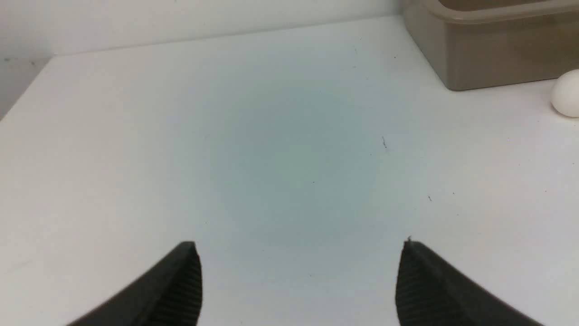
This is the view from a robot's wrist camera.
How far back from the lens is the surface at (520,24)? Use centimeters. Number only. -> 33.9
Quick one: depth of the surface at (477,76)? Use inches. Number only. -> 15.3
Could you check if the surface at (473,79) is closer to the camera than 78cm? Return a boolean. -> True
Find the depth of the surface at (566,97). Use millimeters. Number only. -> 345
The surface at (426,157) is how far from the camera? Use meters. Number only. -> 0.343
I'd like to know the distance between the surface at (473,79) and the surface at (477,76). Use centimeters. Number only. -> 0.5
